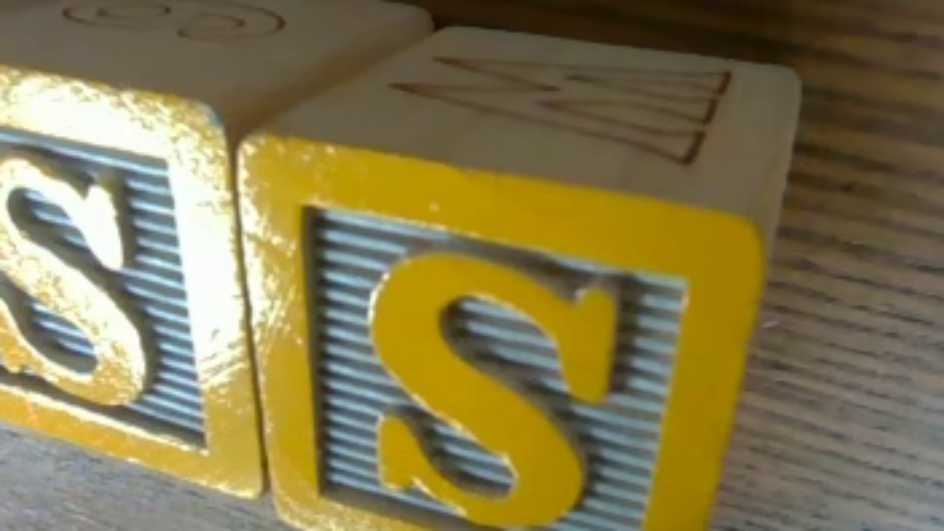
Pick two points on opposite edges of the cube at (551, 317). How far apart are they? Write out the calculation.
True size ≈ 3.0 cm
Edges: (244, 253), (743, 357)
Apparent size = sqrt((743 - 244)^2 + (357 - 253)^2) = 510 px
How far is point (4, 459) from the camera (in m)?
0.13
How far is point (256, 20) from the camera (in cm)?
6.7
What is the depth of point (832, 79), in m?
0.07
